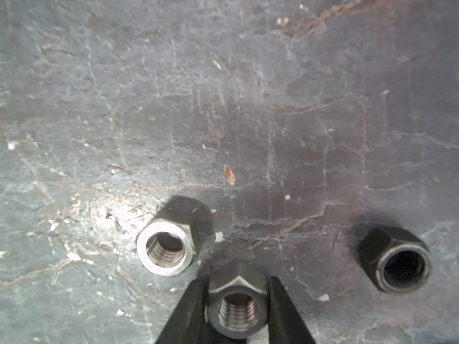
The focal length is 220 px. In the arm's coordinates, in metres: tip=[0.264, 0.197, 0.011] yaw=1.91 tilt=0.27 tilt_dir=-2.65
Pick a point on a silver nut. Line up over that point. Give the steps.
Silver nut: at (238, 309)
Going straight down, the gripper lands at: (233, 294)
Error right in the picture ~ 0.002 m
Error up in the picture ~ -0.003 m
Picture right, in the arm's axes = (cos(yaw), sin(yaw)) = (cos(1.91), sin(1.91)) = (-0.333, 0.943)
Picture up, in the arm's axes = (-sin(yaw), cos(yaw)) = (-0.943, -0.333)
Move = error right * picture right + error up * picture up = 0.002 * (-0.333, 0.943) + (-0.003) * (-0.943, -0.333) = (0.002, 0.003) m
New position = tip + move = (0.264, 0.197) + (0.002, 0.003) = (0.266, 0.200) m
Distance to move = sqrt(0.002**2 + 0.003**2) = 0.004 m
Lined up to begin with (within 0.02 m)? 0.004 < 0.02, so yes
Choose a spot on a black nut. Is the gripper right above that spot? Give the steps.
Black nut: at (394, 259)
Going straight down, the gripper lands at: (233, 294)
Error right in the picture ~ 0.064 m
Error up in the picture ~ 0.018 m
Picture right, in the arm's axes = (cos(yaw), sin(yaw)) = (cos(1.91), sin(1.91)) = (-0.333, 0.943)
Picture up, in the arm's axes = (-sin(yaw), cos(yaw)) = (-0.943, -0.333)
Move = error right * picture right + error up * picture up = 0.064 * (-0.333, 0.943) + 0.018 * (-0.943, -0.333) = (-0.038, 0.054) m
New position = tip + move = (0.264, 0.197) + (-0.038, 0.054) = (0.226, 0.251) m
Distance to move = sqrt((-0.038)**2 + 0.054**2) = 0.066 m
Lined up (within 0.02 m)? 0.066 >= 0.02, so no
